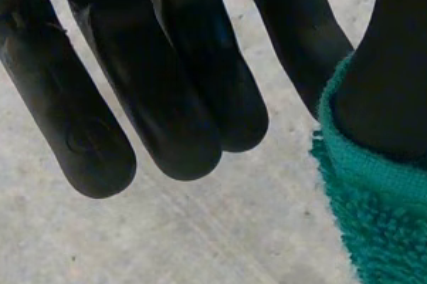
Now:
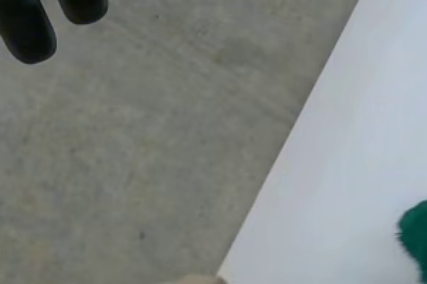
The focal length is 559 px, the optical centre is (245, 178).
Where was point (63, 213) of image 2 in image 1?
out of view
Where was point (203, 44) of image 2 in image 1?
[273, 265]
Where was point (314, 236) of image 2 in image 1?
out of view
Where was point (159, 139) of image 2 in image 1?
out of view
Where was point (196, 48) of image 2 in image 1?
[265, 267]
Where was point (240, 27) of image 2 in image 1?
[310, 257]
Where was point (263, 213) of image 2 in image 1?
out of view
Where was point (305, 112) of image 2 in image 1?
out of view
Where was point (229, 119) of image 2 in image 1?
out of view
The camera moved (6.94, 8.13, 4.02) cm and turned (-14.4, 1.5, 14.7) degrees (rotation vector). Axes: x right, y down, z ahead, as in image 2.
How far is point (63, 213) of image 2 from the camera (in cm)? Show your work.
Match in image 1: out of view, so can't triangulate
Estimated depth ≈ 61.9 cm
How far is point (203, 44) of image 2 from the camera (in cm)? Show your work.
Match in image 1: (273, 265)
Lens distortion: small
Without the rotation = (273, 265) rotated by (14.4, -1.5, -14.7) degrees = (261, 117)
Parallax in y = 117 - 44 = 73 px
Pixels from centre = 117 - 178 = -61 px
Depth = (focal length × move down - pixels from centre × move ahead) / parallax = (559 × 8.13 - (-61) × 4.02) / 73 = (4544.67 - (-245.22)) / 73 = 4789.89 / 73 = 65.6 cm
